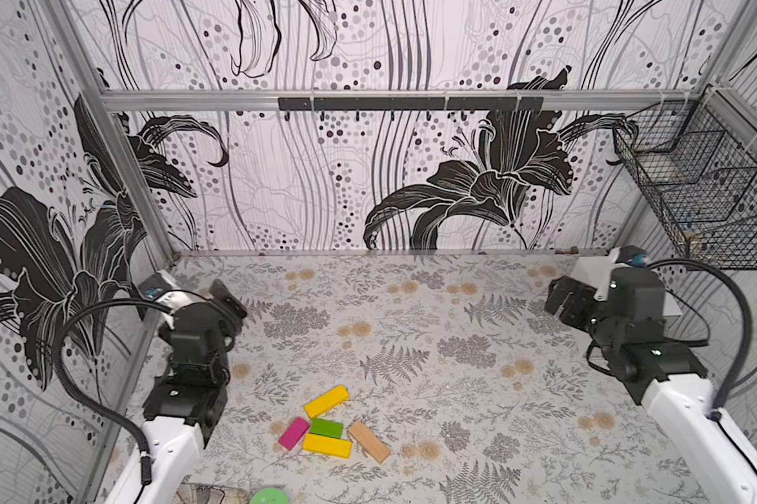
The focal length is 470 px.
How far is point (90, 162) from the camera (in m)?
0.940
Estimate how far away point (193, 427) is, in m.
0.540
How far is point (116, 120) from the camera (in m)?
0.970
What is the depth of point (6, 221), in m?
0.714
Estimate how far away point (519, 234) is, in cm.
124.3
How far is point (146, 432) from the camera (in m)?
0.527
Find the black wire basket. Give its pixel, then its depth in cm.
(716, 185), 90.8 cm
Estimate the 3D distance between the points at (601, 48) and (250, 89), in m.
0.676
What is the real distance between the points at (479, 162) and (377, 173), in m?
0.236
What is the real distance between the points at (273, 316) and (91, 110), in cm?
55.5
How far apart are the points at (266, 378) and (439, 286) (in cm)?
46.8
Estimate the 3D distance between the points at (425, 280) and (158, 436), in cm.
78.0
